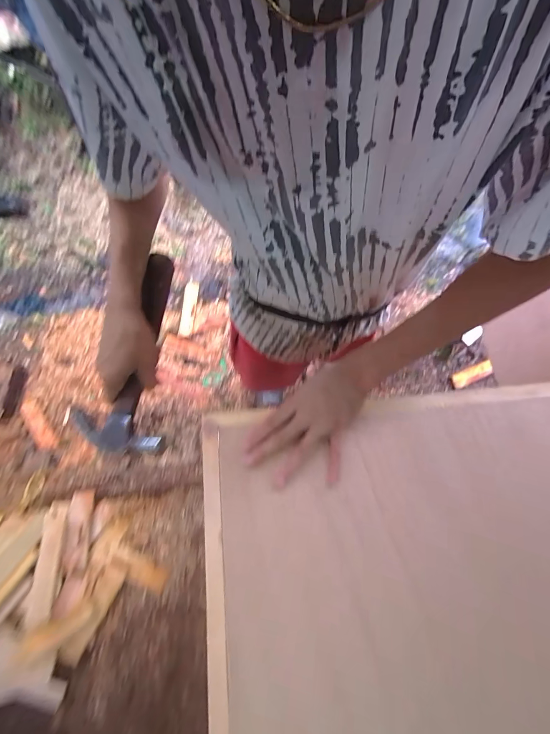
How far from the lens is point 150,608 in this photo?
41.19 inches

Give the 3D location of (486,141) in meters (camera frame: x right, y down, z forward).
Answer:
(0.167, -0.177, 0.237)

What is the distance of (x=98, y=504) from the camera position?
1088 millimetres

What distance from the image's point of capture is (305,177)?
26.1cm

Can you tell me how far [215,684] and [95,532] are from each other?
98.8cm

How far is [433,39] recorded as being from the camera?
0.177m

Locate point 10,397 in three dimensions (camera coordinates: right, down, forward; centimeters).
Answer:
(-117.0, 13.6, 133.4)

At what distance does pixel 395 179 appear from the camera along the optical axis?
0.885 feet

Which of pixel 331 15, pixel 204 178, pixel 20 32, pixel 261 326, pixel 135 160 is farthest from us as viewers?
pixel 20 32

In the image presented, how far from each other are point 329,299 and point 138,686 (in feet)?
4.517

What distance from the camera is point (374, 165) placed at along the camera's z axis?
26.0cm

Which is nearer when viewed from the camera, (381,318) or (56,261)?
(381,318)

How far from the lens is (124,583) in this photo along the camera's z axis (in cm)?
104.9

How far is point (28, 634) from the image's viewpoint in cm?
94.5

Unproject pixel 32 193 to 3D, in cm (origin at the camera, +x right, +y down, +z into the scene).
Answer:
(-135.3, -97.1, 168.4)

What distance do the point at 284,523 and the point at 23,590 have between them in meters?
1.165

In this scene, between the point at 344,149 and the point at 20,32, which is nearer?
the point at 344,149

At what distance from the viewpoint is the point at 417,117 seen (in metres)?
0.218

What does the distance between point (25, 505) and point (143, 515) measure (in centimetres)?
40.3

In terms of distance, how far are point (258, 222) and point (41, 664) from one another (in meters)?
1.443

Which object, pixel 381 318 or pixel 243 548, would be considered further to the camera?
pixel 381 318

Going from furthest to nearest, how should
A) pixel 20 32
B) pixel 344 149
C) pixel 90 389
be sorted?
pixel 20 32, pixel 90 389, pixel 344 149

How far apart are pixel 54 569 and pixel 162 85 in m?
1.335
